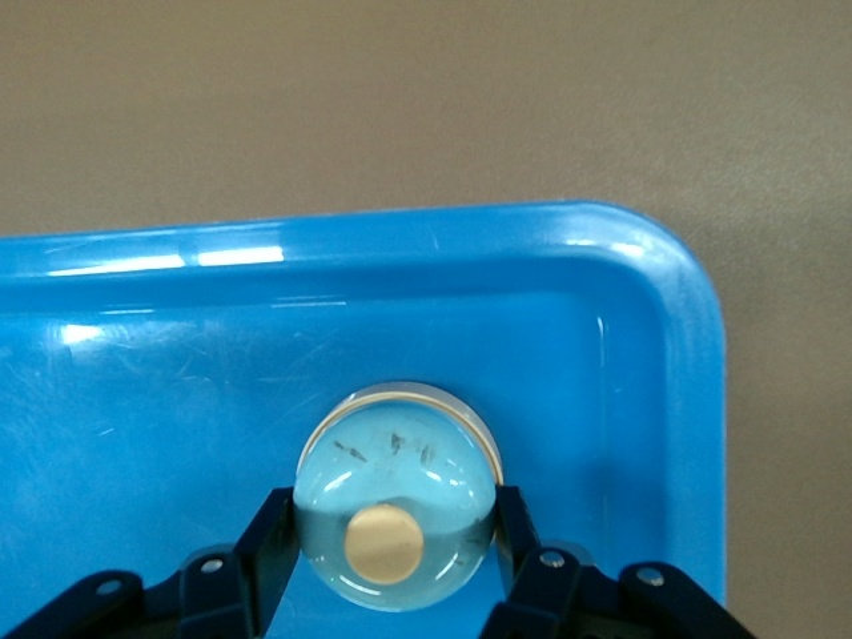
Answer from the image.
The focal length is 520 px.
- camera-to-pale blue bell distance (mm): 129
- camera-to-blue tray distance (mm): 129
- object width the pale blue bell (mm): 54
